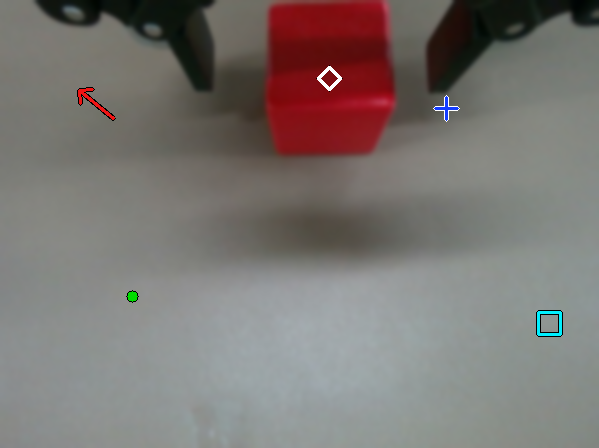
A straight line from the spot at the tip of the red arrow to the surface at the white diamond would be 14.7 centimetres long.
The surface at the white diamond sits 14.0 centimetres from the camera.
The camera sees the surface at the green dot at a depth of 17.6 centimetres.
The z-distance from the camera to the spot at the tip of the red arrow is 20.0 centimetres.
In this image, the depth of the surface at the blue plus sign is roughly 18.9 centimetres.
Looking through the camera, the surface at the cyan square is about 16.6 centimetres away.
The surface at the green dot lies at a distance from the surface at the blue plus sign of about 18.5 centimetres.
